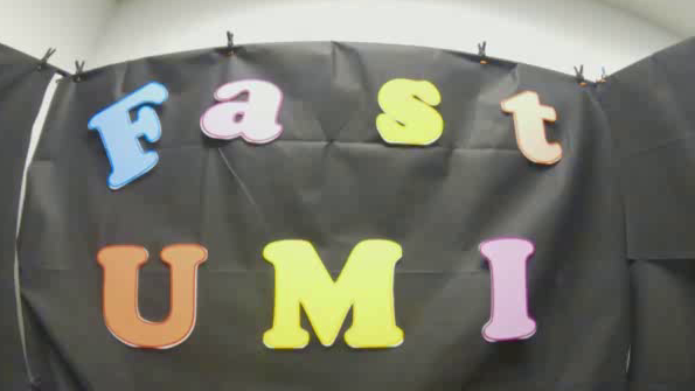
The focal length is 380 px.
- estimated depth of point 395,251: 92.6 centimeters.
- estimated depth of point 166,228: 89.4 centimeters.
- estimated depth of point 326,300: 87.3 centimeters.
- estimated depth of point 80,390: 68.3 centimeters.
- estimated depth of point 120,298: 80.8 centimeters.
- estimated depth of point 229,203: 93.3 centimeters.
